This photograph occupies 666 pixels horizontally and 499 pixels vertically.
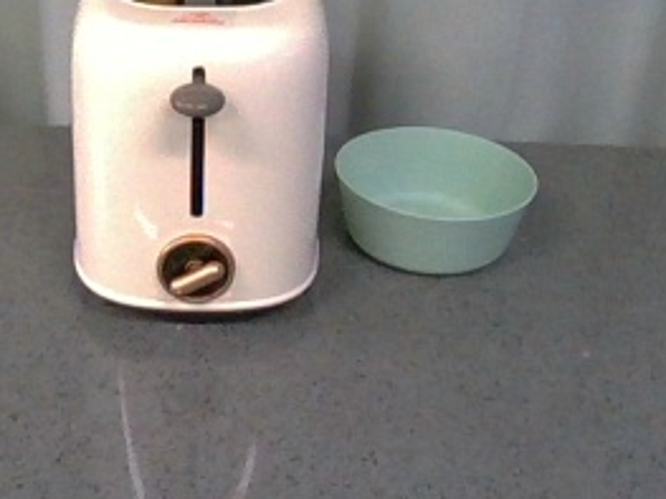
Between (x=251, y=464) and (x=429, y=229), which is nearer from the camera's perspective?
(x=251, y=464)

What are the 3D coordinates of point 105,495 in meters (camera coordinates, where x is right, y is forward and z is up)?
(-0.098, 0.424, -0.106)

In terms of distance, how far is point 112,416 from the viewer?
46.8cm

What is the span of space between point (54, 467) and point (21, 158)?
1.097 feet

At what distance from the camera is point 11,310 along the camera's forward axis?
538 millimetres

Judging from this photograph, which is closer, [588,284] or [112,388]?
[112,388]

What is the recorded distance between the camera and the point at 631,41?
755 mm

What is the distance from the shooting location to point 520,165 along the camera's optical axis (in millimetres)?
642

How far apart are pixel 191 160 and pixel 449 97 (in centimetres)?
32.6

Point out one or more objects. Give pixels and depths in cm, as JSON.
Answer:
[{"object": "green bowl", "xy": [436, 196], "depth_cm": 67.9}, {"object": "white toaster", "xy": [201, 132], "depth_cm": 46.6}]

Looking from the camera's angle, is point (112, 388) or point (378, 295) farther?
point (378, 295)

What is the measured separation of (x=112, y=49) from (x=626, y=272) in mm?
344

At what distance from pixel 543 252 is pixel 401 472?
0.777 feet

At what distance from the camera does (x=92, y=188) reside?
49.6 cm

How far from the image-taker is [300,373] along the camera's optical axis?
0.513 meters

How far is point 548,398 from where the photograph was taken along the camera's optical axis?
51.4 cm

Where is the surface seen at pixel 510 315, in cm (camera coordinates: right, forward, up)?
(9.6, 57.8, -3.7)

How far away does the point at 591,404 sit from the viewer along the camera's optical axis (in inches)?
20.31
